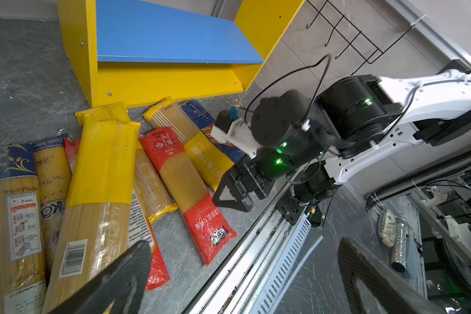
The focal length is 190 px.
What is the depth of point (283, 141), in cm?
21.8
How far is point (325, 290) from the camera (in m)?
0.481
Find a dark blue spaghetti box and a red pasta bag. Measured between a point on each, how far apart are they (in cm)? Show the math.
Dark blue spaghetti box: at (194, 111), depth ≈ 53.5 cm
Red pasta bag: at (212, 232), depth ≈ 38.3 cm
Gap across the image ≈ 25.7 cm
Depth gap = 53.5 − 38.3 = 15.2 cm
Total distance = √(gap across the image² + depth gap²) = √(25.7² + 15.2²) = 29.9 cm
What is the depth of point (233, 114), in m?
0.328
